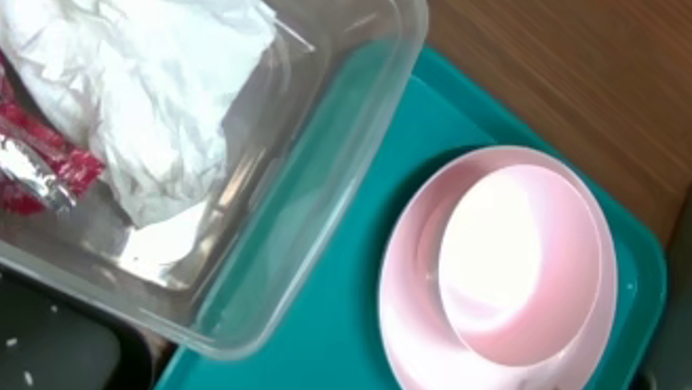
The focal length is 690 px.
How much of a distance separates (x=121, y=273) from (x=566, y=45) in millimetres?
329

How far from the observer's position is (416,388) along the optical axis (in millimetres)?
412

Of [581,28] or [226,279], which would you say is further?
[581,28]

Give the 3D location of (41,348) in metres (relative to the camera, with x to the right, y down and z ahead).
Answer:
(-0.151, 0.076, 0.337)

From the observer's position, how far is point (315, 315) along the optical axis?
399 millimetres

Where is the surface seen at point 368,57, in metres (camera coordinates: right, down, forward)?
(0.011, -0.066, 0.337)

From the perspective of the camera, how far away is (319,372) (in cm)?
39.9

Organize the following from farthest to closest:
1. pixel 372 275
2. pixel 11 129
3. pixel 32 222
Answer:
pixel 372 275, pixel 32 222, pixel 11 129

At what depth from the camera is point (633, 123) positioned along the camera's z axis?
0.51 m

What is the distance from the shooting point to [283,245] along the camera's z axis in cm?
31.3

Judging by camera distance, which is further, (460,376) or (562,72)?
(562,72)

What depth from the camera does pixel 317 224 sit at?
11.46 inches

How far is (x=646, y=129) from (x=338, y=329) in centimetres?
28.4

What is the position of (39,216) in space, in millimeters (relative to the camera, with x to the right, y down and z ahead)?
(-146, 10, 329)

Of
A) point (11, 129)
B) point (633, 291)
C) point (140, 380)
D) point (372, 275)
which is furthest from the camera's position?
point (633, 291)

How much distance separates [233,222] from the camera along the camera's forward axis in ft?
1.23

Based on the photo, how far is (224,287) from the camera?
1.158ft

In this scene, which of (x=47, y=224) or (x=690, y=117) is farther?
(x=690, y=117)

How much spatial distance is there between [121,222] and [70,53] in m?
0.09

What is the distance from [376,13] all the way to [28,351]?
234mm

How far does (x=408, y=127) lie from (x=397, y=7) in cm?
12.5

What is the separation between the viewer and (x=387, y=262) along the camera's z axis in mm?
401

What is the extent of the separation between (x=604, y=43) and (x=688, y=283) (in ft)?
0.61
